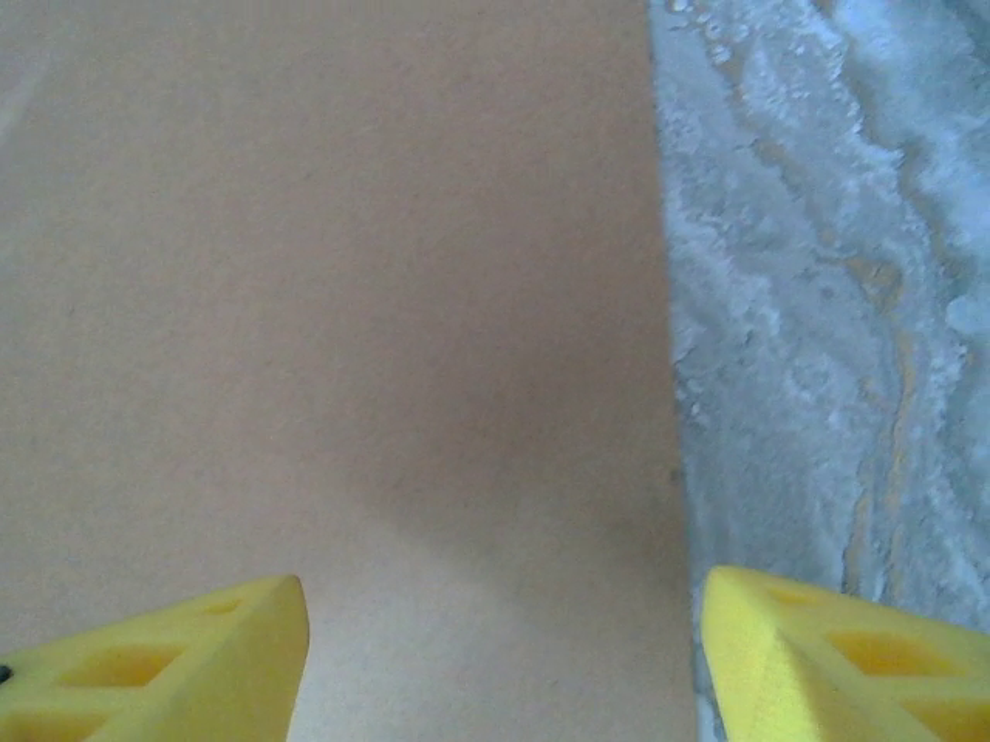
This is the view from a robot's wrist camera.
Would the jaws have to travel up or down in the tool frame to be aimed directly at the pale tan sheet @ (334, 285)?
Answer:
up
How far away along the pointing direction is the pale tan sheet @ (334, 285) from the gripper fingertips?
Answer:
about 5.6 cm
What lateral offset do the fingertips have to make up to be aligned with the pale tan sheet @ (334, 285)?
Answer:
left: 3.6 cm
